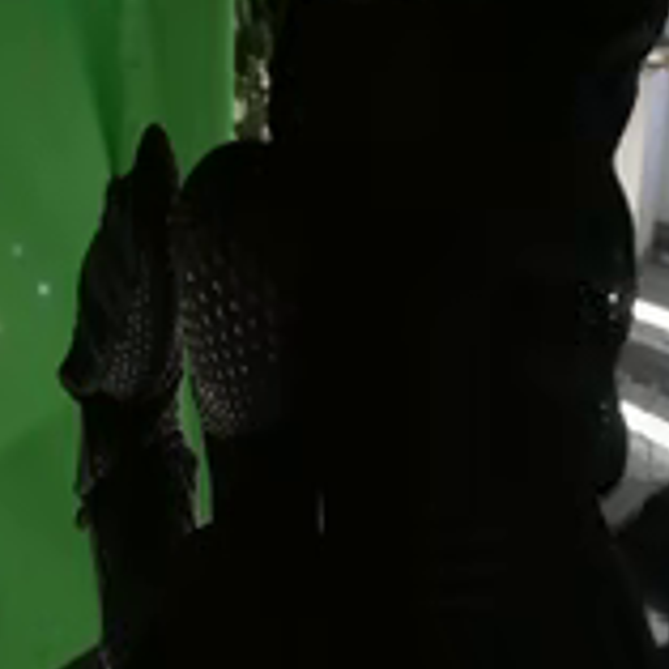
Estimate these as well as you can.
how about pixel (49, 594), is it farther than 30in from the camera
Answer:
yes
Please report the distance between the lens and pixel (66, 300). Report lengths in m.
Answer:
~1.190m
